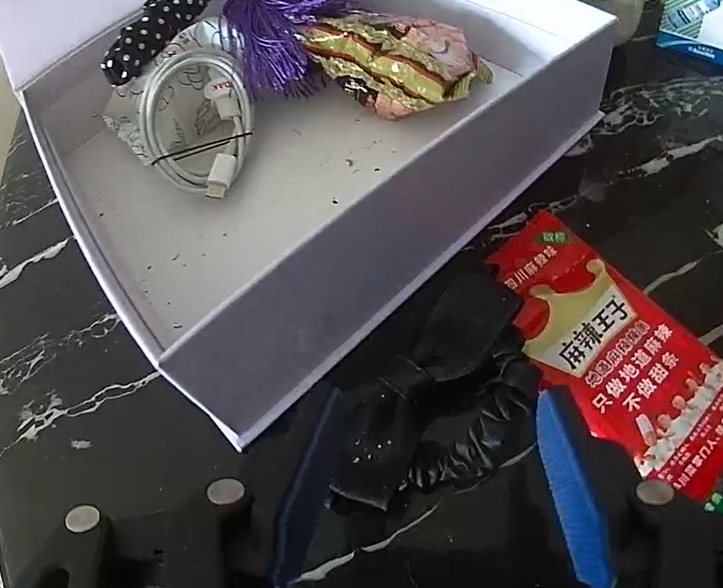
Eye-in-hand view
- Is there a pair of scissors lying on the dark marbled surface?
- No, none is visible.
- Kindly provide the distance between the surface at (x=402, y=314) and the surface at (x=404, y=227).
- My estimate is 1.5 inches.
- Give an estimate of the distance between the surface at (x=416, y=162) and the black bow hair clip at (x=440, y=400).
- Straight line: 2.8 inches.
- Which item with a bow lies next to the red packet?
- A black, gathered hair accessory.
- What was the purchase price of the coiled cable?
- The photo cannot show that.
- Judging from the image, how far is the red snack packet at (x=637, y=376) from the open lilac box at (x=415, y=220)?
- Roughly 3.5 inches in a straight line.
